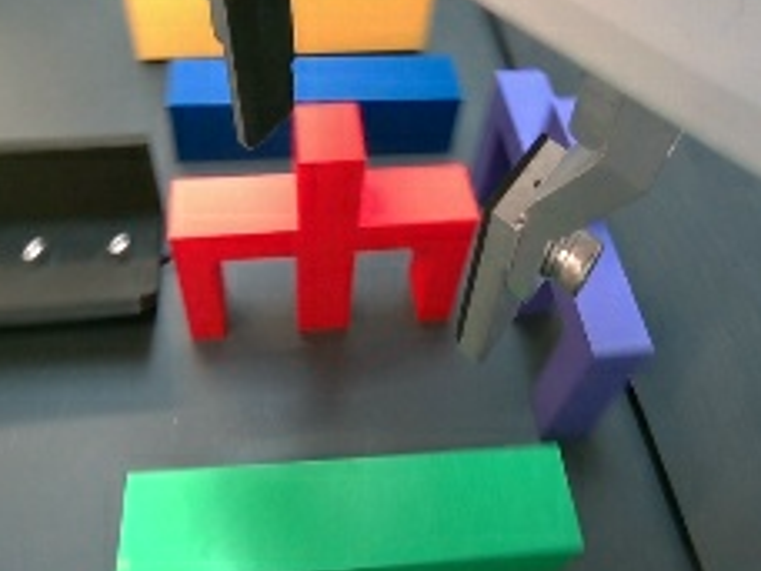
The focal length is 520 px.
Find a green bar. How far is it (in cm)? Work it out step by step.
Position in the image: (318, 529)
Edges: (122, 545), (571, 513)
Size in pixels = √((571 - 122)² + (545 - 513)²) = 450 px
Real size ≈ 19.6 cm
Distance = focal length × real size / size in pixels = 520 × 19.6 / 450 = 22.6 cm
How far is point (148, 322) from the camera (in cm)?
30.8
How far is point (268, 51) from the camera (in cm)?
15.0
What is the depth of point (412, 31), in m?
0.42
